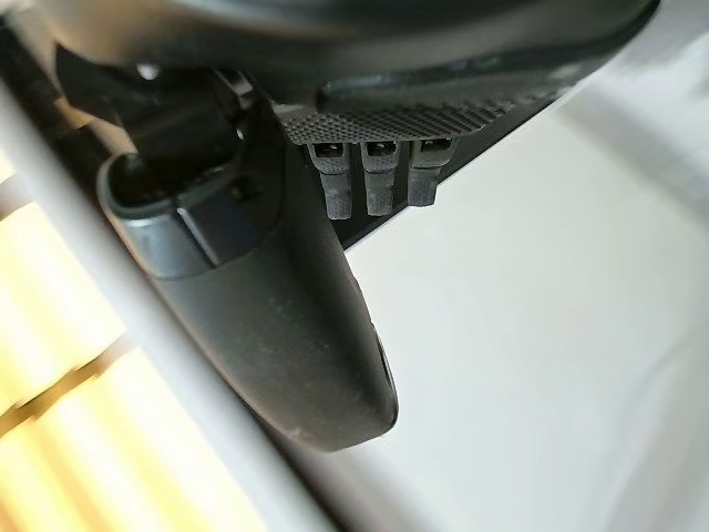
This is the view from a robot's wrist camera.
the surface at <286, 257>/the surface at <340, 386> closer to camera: the surface at <286, 257>
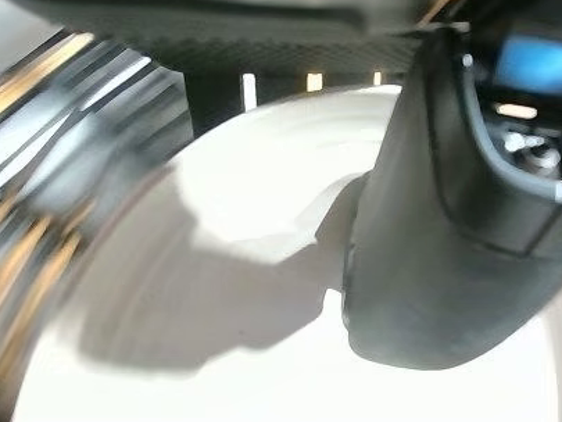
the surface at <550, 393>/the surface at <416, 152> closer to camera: the surface at <416, 152>
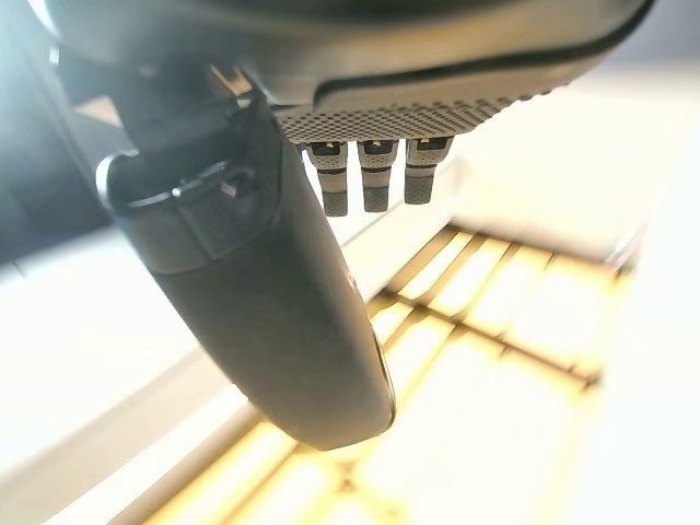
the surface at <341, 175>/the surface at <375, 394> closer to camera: the surface at <375, 394>
